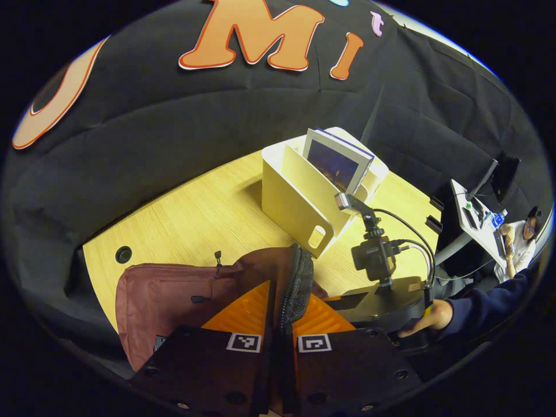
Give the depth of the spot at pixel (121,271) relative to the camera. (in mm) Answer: 304
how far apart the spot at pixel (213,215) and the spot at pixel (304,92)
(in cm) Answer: 52.6
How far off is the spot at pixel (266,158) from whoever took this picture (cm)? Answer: 37.1
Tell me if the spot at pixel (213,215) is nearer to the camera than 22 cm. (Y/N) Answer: N
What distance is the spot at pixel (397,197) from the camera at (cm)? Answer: 62.4
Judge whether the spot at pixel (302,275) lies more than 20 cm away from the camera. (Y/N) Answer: N
